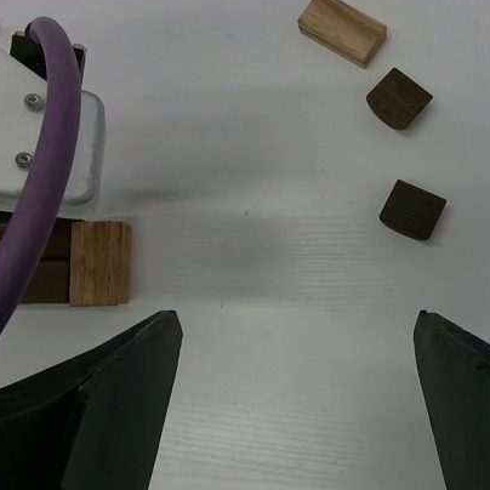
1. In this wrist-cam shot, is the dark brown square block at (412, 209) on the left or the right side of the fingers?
right
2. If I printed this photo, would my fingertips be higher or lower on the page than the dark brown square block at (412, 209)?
lower
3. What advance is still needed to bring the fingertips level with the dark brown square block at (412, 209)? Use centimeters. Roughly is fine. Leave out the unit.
15
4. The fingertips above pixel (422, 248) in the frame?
no
